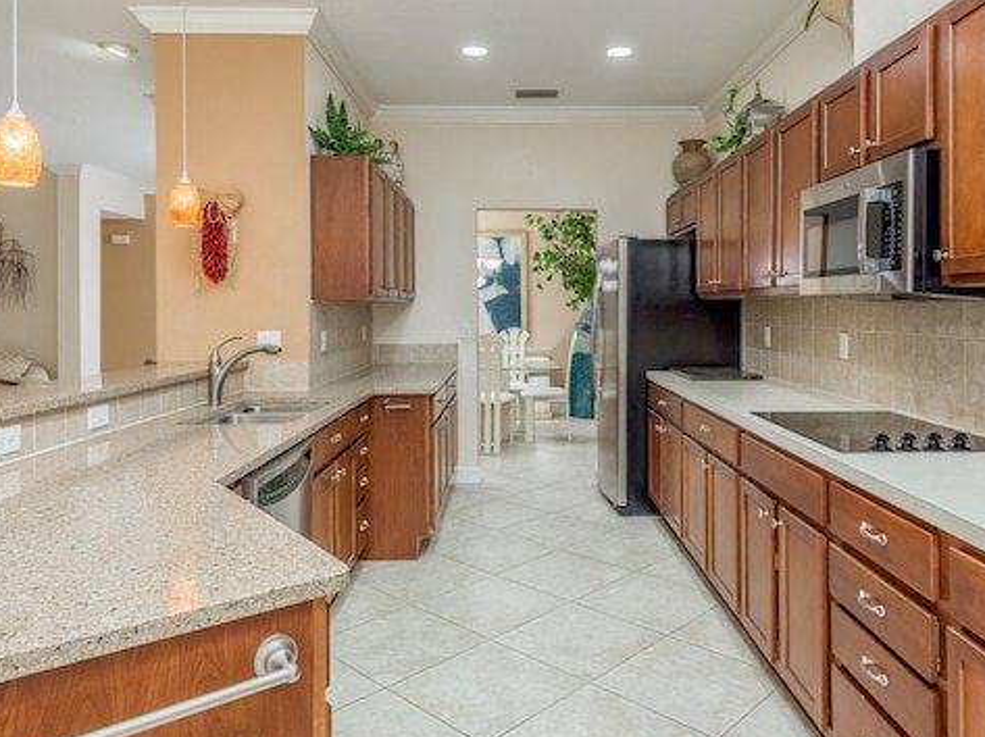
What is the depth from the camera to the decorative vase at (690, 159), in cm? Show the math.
Opposite edges: (687, 138), (687, 183)
Real size across the view: about 31.3 cm
Size in the image = 183 - 138 = 45 px
Focal length: about 730 px
Distance from the camera = focal length * real size / size in the image = 730 * 31.3 / 45 = 507.8 cm
